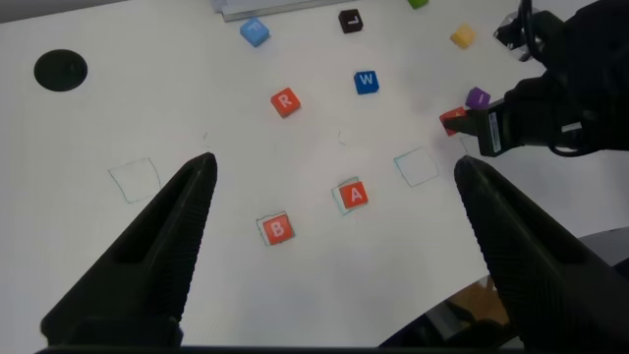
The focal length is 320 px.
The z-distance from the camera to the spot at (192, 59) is 437 mm.
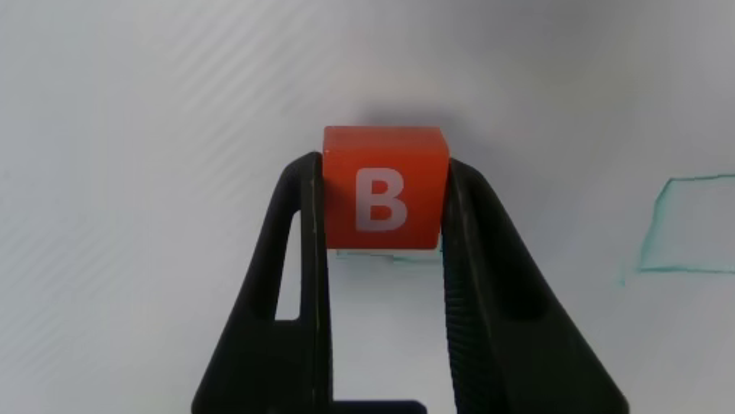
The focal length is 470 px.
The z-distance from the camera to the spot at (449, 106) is 151 mm.
